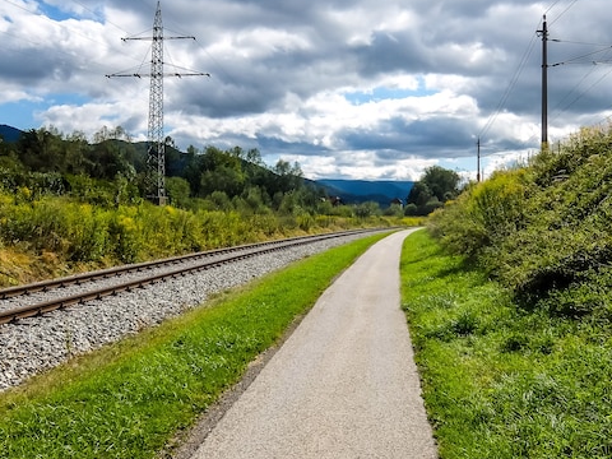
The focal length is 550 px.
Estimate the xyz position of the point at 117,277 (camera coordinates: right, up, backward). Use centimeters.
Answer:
(-677, -172, -2001)

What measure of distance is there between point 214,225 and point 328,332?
26.6m

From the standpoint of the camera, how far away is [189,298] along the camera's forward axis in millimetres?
16750

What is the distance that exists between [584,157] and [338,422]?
13.7 metres

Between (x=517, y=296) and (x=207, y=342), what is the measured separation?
621cm

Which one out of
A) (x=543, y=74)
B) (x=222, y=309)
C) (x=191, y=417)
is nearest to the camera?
(x=191, y=417)

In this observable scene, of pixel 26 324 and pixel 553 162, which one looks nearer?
pixel 26 324

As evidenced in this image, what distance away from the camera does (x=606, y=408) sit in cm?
548

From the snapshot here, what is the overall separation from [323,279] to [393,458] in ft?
49.8

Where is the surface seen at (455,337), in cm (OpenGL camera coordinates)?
(283, -203, -1038)

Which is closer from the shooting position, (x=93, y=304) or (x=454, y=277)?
(x=93, y=304)

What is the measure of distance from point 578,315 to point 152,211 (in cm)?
2576

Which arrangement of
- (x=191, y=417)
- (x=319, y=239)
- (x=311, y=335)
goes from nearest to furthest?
(x=191, y=417), (x=311, y=335), (x=319, y=239)

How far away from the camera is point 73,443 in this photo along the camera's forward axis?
5.92 metres

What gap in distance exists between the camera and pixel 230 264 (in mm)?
25963

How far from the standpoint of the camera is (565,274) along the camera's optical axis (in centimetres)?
994

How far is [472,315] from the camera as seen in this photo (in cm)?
1107

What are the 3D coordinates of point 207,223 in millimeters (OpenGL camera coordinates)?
(-6538, 384, -36567)

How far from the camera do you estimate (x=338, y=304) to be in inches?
603

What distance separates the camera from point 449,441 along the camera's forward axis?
5885 mm

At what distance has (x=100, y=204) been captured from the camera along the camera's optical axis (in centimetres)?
3049

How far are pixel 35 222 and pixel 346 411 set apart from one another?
18.4 metres

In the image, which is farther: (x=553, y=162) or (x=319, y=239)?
(x=319, y=239)
